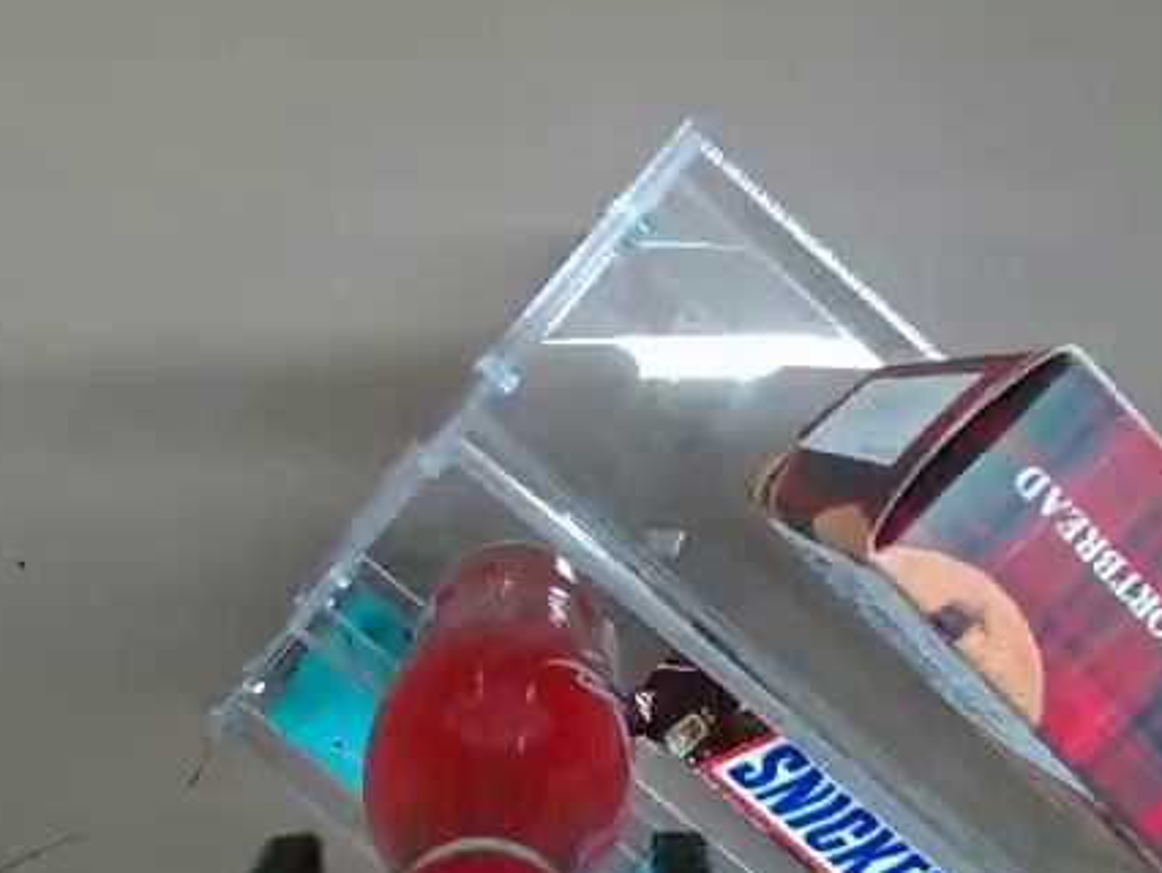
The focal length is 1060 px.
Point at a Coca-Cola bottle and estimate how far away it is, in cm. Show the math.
Location: (495, 770)
Edge pixels: (368, 827), (619, 830)
Size in pixels = sqrt((619 - 368)^2 + (830 - 827)^2) = 251 px
Physical size: about 4.2 cm
Depth = focal length * physical size / size in pixels = 1060 * 4.2 / 251 = 17.7 cm
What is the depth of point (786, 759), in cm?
29.4
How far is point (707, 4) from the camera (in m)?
0.359
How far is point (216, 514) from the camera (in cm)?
37.9
